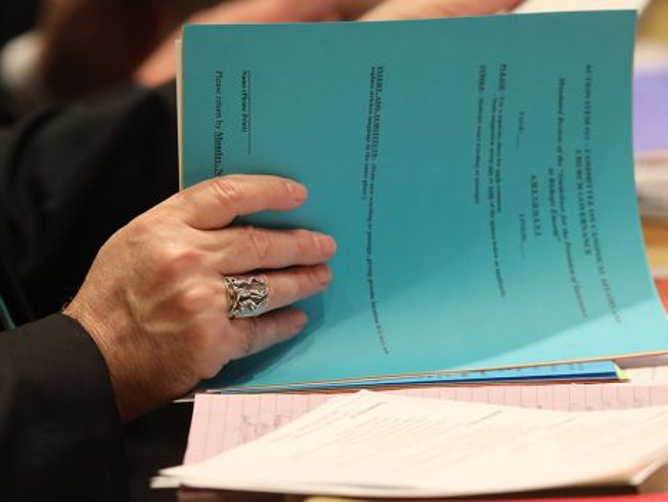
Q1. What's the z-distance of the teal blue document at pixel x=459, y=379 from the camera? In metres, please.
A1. 1.100 metres.

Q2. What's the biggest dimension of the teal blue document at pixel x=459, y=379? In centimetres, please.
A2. 25.0 centimetres.

